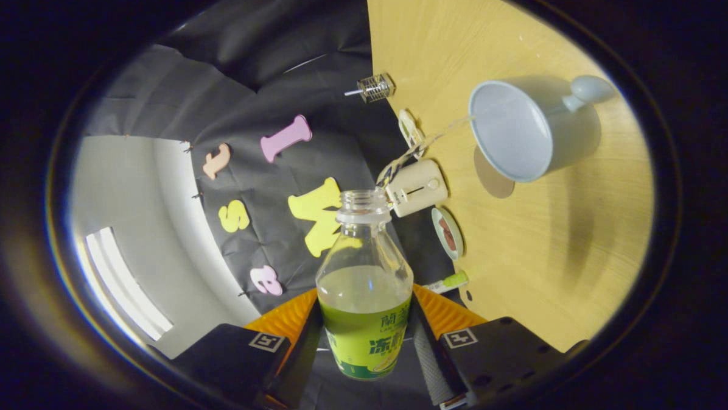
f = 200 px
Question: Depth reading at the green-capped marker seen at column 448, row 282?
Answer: approx. 56.8 centimetres

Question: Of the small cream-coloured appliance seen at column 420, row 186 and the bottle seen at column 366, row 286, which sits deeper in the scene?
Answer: the small cream-coloured appliance

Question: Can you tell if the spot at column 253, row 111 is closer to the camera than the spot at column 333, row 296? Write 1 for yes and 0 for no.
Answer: 0

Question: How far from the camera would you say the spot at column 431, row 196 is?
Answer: approx. 48.8 centimetres

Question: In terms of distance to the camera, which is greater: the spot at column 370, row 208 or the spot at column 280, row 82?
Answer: the spot at column 280, row 82

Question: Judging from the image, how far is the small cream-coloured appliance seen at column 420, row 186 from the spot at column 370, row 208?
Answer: approx. 39.4 centimetres

